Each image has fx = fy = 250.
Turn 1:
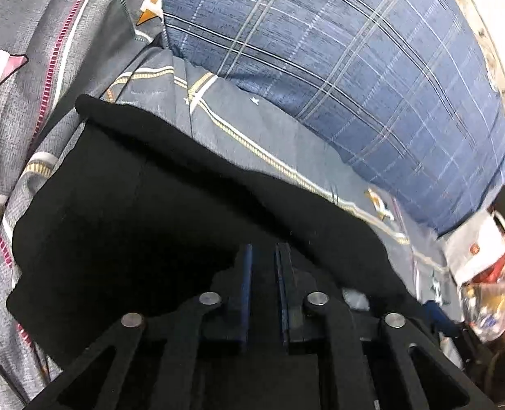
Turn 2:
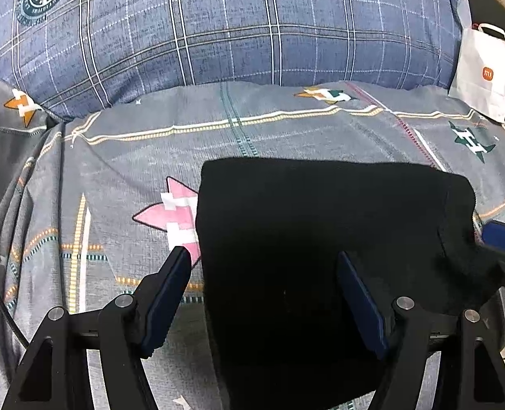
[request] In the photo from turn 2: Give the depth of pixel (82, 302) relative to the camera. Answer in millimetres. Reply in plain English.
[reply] The depth is 152 mm.
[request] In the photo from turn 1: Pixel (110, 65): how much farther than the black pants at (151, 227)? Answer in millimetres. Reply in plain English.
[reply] Close to 68 mm.
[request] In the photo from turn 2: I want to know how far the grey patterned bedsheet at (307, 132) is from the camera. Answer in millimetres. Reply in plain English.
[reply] Approximately 278 mm.
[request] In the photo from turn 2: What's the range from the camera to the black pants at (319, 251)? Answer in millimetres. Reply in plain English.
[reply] 135 mm from the camera.
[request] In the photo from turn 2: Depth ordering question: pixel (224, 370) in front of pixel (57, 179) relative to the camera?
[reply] yes
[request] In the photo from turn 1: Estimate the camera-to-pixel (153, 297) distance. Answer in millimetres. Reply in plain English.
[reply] Depth: 123 mm.
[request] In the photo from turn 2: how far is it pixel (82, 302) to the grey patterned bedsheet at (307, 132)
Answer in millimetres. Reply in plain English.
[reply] About 282 mm.
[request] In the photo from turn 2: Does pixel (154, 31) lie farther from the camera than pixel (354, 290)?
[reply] yes
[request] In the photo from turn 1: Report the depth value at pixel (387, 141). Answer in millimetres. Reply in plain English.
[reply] Its depth is about 445 mm.
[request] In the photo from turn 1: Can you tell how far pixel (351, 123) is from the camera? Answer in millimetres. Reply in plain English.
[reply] Around 416 mm.
